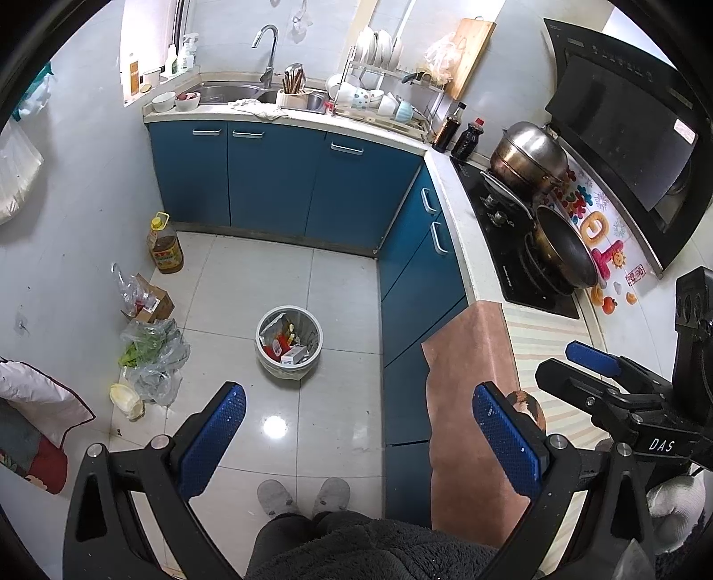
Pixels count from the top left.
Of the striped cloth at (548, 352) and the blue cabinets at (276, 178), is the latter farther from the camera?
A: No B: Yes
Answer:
B: Yes
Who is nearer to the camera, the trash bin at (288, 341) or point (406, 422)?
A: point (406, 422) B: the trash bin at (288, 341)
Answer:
A: point (406, 422)
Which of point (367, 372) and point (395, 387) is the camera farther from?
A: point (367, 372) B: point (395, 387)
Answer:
A: point (367, 372)
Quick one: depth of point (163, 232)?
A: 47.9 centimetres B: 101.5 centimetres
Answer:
B: 101.5 centimetres
